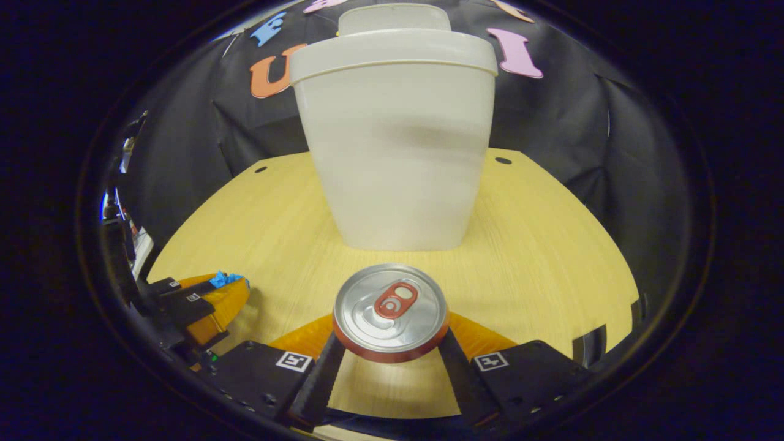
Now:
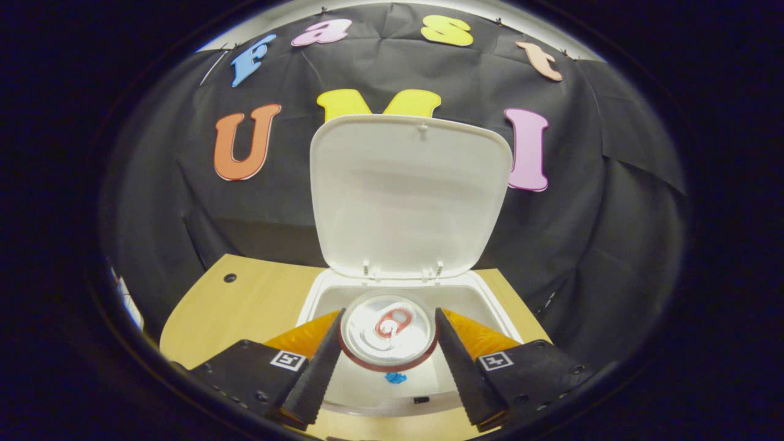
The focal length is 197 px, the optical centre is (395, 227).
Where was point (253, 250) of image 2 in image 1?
[287, 149]
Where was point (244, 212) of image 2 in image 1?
[280, 117]
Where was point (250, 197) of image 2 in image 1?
[286, 104]
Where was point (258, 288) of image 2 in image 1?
[288, 167]
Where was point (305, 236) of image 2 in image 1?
hidden
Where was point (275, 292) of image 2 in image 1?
[303, 165]
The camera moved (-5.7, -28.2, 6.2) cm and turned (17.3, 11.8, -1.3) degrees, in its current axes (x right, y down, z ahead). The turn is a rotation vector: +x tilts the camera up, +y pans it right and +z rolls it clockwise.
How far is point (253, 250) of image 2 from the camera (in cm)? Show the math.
Match in image 1: (287, 149)
Lens distortion: too large to triangulate
Depth by eye ≈ 59.5 cm
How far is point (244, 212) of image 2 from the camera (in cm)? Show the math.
Match in image 1: (280, 117)
Lens distortion: too large to triangulate
Depth by eye ≈ 53.0 cm
